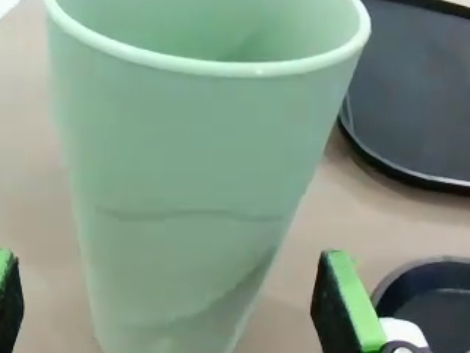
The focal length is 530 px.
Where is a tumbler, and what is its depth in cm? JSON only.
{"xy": [201, 176], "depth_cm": 12.1}
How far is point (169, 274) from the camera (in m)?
0.148
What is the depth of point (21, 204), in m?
0.285
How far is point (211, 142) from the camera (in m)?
0.114
